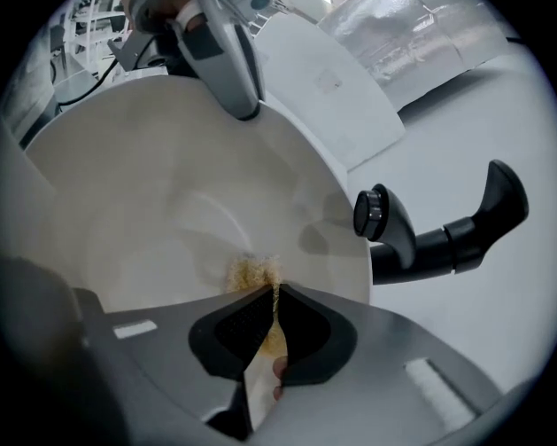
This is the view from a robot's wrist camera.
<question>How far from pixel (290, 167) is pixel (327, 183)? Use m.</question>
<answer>Straight line: 0.034m.</answer>
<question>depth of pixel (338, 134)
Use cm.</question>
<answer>Approximately 33.8cm.</answer>
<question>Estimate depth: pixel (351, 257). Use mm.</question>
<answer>98mm.</answer>
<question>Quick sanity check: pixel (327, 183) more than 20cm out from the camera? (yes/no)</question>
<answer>No</answer>
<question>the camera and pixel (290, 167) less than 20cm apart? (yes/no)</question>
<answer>Yes</answer>
